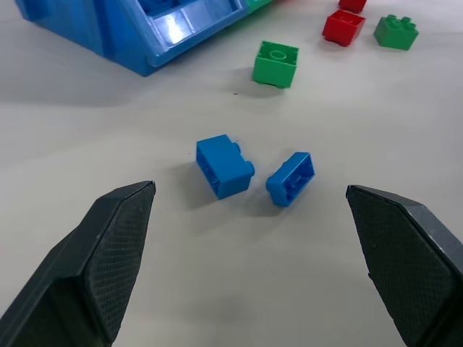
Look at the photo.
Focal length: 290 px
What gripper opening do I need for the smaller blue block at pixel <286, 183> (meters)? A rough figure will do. roughly 0.02 m
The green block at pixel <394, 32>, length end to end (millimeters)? My estimate is 42 mm.
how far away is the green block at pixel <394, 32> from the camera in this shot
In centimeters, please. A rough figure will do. Depth: 30 cm.
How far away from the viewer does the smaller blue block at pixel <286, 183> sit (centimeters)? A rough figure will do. 16 cm from the camera.
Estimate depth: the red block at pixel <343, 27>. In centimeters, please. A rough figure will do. 29 cm or so.
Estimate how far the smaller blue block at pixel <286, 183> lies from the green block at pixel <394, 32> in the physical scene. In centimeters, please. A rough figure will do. Just about 25 cm.
